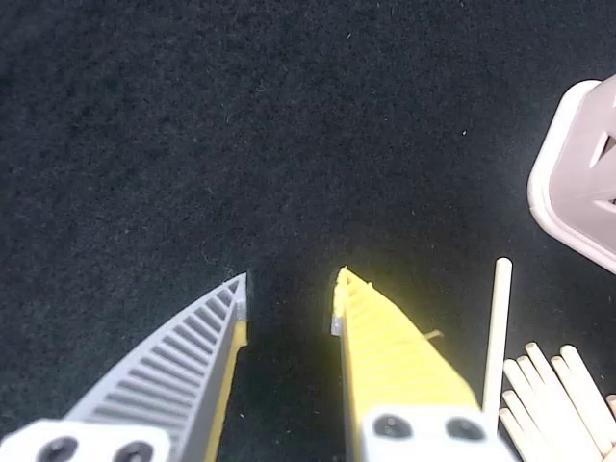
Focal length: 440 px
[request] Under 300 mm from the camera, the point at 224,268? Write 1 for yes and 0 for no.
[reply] 1
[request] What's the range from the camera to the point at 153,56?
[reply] approximately 155 mm
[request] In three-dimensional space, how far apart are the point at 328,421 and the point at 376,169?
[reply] approximately 90 mm
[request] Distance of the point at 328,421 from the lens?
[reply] approximately 149 mm
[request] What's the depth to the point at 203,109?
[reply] approximately 156 mm
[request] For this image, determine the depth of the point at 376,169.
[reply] approximately 164 mm
